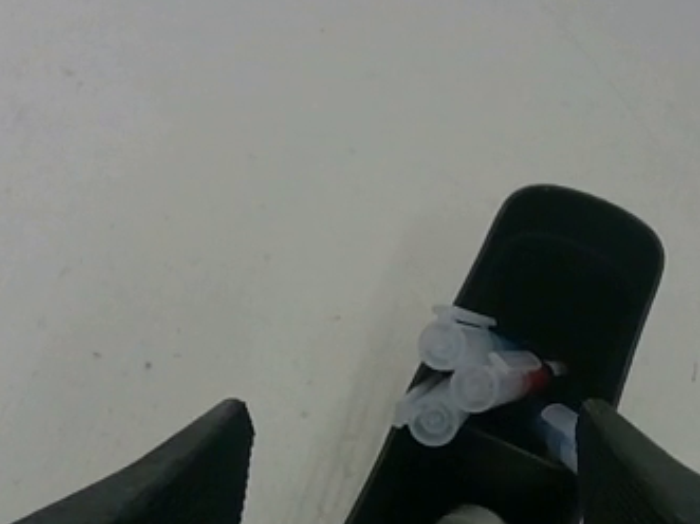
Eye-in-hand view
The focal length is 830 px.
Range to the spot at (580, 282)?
25.3 cm
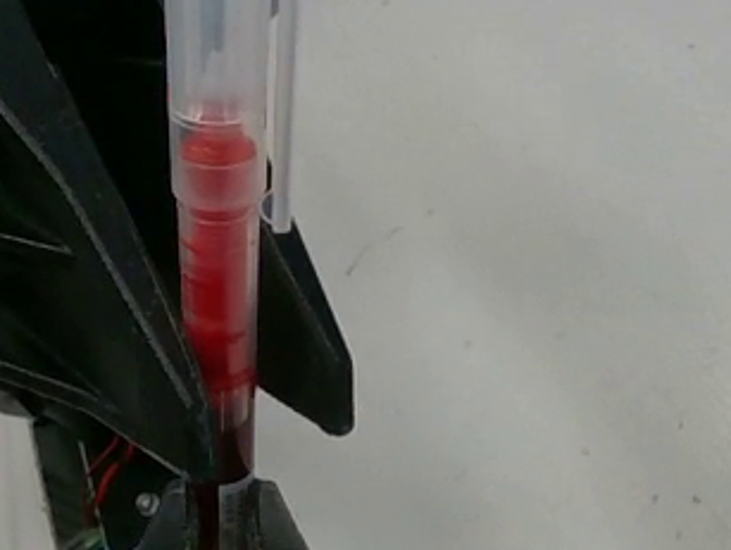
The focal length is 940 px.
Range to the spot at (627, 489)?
40.3 cm
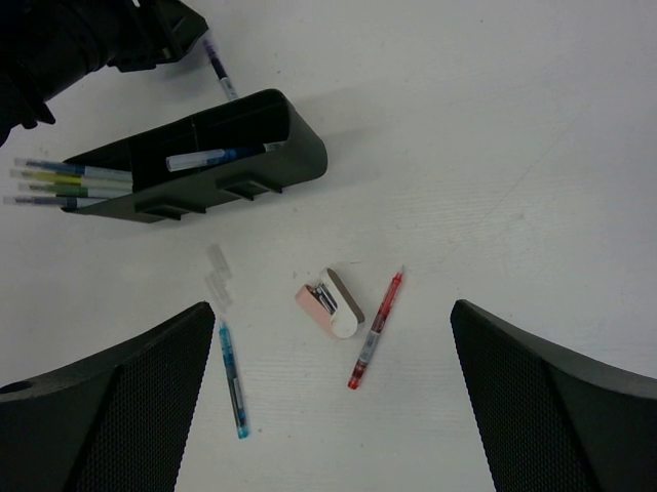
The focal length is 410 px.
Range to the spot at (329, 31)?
40.6 cm
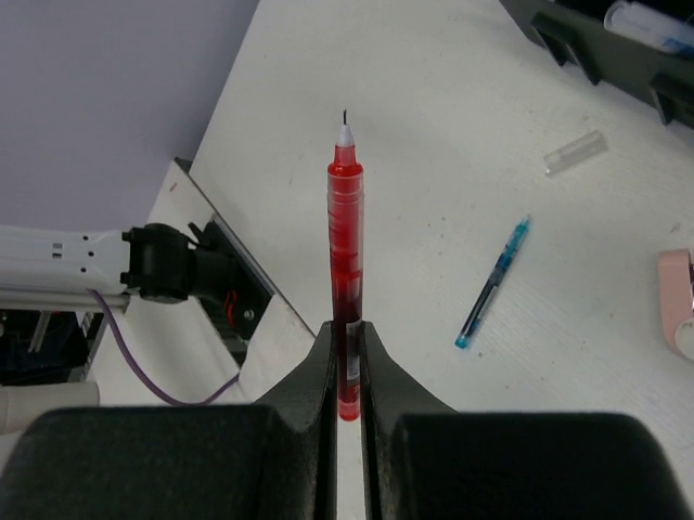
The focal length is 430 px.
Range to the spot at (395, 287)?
41.2 cm
